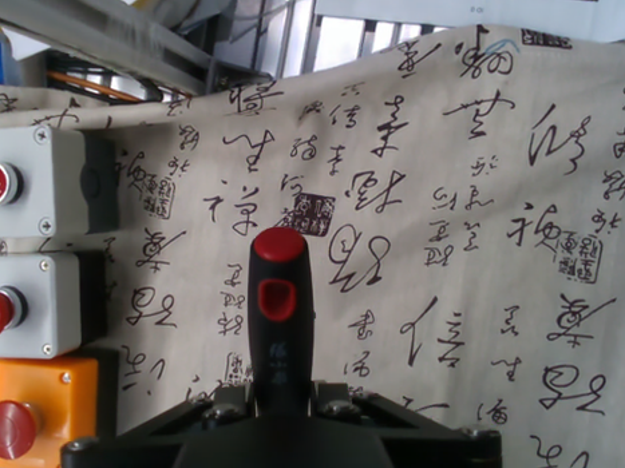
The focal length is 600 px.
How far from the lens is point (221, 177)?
45.0 cm

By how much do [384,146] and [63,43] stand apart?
22.7 cm

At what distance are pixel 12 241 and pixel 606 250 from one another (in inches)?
17.32

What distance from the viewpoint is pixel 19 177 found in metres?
0.392

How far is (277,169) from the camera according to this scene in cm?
44.1

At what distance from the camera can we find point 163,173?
462 millimetres

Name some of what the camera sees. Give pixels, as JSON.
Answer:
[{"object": "handle", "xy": [281, 325]}]

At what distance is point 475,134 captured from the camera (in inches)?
16.41

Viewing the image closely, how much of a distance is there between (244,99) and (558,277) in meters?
0.243

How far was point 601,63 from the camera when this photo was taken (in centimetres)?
39.7

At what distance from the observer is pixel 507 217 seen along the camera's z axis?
0.415 meters

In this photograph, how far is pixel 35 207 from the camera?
0.395 m

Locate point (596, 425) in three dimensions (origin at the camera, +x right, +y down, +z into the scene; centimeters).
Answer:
(18.7, 12.7, 41.0)

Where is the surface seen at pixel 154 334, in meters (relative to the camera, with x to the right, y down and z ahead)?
(-0.123, 0.079, 0.469)

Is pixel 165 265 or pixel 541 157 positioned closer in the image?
pixel 541 157

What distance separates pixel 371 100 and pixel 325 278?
5.14 inches

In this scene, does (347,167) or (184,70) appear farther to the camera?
(347,167)
